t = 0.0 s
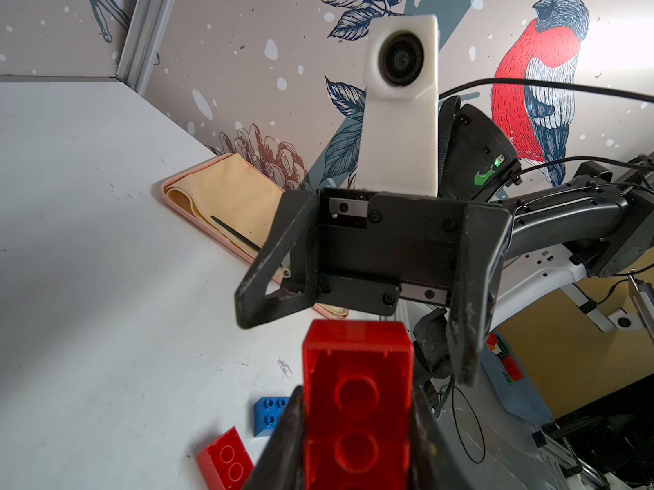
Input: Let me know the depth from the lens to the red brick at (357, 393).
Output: Approx. 7.7 centimeters.
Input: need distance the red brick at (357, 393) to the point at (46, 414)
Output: Approx. 29.1 centimeters.
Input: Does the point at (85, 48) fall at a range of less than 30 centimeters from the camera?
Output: No.
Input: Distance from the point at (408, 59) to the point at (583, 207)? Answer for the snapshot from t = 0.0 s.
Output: Approx. 28.5 centimeters.
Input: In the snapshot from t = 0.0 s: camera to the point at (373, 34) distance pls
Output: Approx. 13.6 centimeters.
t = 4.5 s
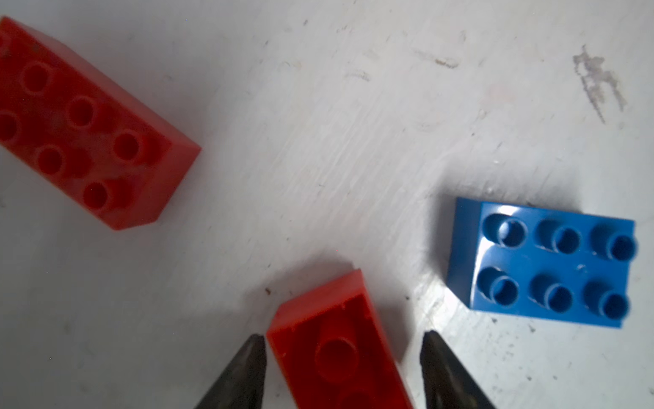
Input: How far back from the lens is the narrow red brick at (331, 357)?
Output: Approx. 9.2 centimeters.
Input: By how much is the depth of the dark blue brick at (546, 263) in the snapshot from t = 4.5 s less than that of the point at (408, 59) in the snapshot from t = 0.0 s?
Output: 5.0 centimeters.
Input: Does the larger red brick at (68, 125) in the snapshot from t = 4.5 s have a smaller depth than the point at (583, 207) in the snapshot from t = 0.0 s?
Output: Yes.
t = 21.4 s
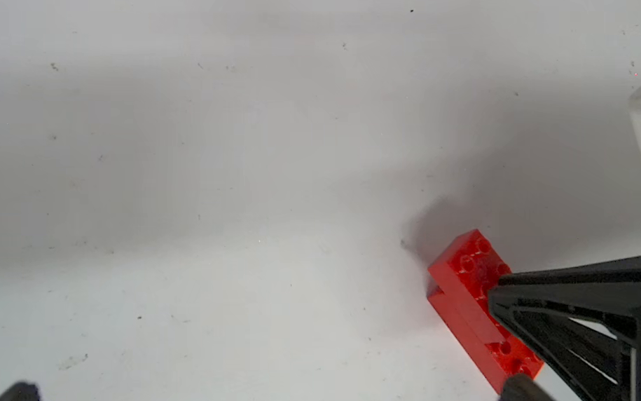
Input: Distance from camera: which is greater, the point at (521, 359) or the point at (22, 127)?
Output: The point at (521, 359).
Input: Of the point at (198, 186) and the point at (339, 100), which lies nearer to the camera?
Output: The point at (198, 186).
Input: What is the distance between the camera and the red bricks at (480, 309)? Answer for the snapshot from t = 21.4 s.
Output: Approx. 27.7 centimeters.
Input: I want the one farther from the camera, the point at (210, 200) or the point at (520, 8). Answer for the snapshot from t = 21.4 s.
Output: The point at (520, 8).
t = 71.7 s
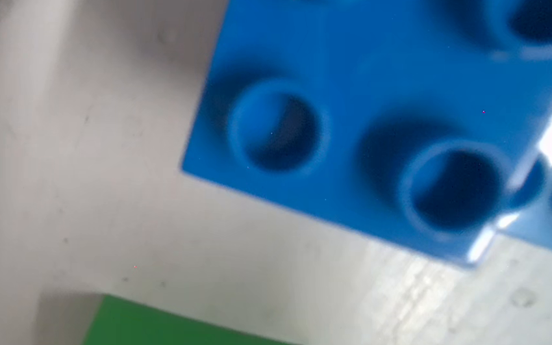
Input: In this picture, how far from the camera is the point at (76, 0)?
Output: Approx. 7.3 centimeters.
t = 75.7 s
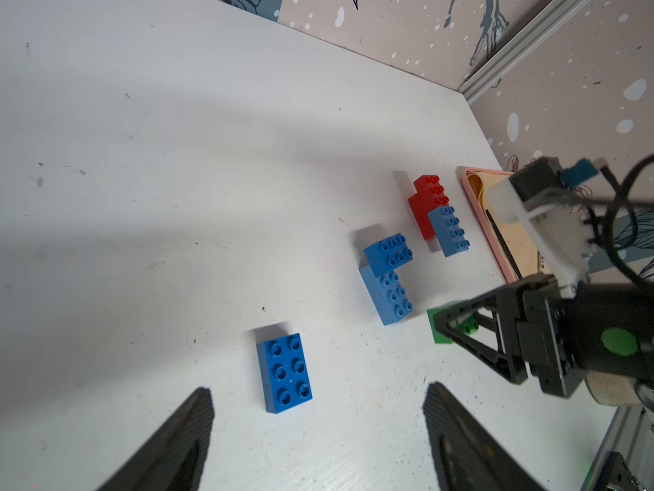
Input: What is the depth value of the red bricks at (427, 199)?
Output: Approx. 39.5 centimeters.
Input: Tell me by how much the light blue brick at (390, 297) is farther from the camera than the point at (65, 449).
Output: Approx. 14.3 centimeters.
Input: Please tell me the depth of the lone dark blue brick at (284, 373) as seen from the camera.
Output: Approx. 21.1 centimeters.
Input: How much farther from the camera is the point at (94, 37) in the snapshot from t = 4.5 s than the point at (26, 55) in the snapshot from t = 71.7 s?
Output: 3.1 centimeters.
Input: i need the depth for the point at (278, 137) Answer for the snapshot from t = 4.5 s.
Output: Approx. 10.5 centimeters.
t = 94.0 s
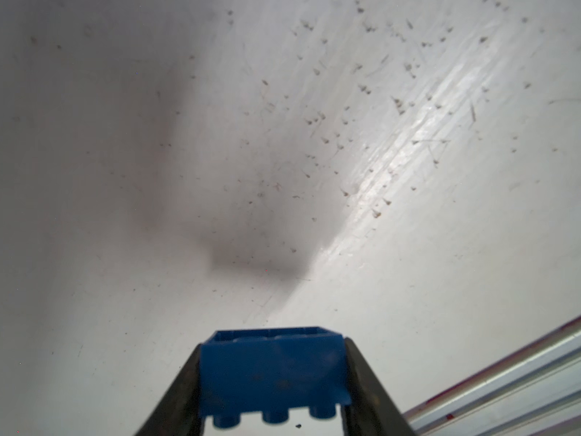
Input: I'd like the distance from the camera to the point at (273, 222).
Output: Approx. 11.9 centimeters.
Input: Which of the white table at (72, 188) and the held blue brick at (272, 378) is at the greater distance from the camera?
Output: The white table.
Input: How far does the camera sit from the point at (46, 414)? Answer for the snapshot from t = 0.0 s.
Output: Approx. 23.7 centimeters.
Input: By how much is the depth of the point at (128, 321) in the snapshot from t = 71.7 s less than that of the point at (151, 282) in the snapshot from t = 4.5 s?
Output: 2.7 centimeters.
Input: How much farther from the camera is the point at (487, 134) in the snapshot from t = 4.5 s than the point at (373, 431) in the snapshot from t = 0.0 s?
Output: 2.4 centimeters.
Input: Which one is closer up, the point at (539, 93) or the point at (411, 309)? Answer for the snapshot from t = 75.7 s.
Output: The point at (411, 309).
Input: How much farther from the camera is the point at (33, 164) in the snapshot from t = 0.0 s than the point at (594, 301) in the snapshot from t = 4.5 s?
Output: 28.7 centimeters.
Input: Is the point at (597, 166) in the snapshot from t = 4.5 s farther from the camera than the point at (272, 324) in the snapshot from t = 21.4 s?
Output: No.
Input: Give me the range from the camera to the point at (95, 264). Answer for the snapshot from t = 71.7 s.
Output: Approx. 8.8 centimeters.
